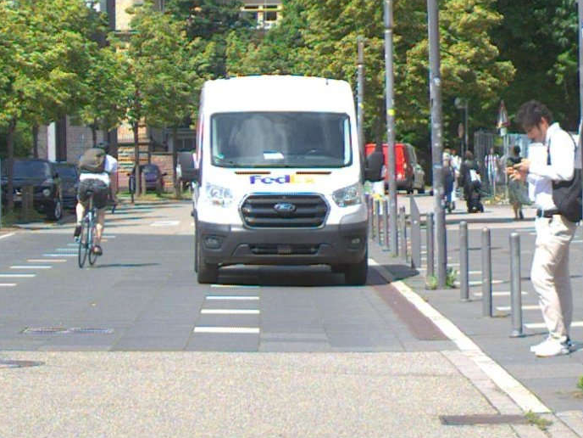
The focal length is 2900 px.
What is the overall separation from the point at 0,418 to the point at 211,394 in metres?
2.00

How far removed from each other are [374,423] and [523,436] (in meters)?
1.04

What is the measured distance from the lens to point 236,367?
19942 millimetres

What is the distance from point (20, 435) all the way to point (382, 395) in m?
3.13

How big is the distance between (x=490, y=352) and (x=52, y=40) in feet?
135

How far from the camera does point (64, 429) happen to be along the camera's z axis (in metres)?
15.4

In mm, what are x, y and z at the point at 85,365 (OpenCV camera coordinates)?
(-1417, 995, 19888)

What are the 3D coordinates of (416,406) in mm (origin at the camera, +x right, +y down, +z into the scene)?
(728, 1084, 17007)

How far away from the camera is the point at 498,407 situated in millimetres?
16676

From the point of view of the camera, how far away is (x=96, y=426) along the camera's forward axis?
1554 centimetres

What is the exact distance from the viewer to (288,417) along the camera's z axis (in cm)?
1619

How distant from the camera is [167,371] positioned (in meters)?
19.4

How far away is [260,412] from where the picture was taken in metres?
16.4

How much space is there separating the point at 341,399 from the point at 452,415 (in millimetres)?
1166

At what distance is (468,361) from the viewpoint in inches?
794

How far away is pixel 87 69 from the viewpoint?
2731 inches

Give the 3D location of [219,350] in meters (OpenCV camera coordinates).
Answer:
(-0.53, 0.95, 21.20)
